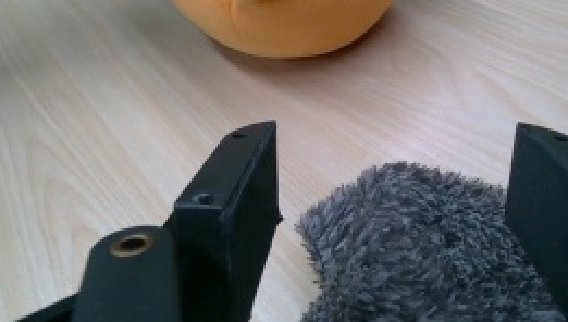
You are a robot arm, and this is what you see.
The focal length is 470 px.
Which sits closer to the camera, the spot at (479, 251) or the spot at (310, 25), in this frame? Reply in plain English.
The spot at (479, 251) is in front.
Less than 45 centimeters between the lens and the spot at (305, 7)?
Yes.
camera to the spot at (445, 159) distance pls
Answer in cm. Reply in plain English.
Estimated at 19.5 centimeters.
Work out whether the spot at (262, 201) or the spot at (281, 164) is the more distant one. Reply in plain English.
The spot at (281, 164), by depth.
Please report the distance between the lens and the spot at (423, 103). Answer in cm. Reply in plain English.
21.8 centimeters, roughly.
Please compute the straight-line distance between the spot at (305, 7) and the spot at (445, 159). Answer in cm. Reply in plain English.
I'd say 9.1 centimeters.
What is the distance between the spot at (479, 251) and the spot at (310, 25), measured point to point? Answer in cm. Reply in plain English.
Somewhere around 12.9 centimeters.
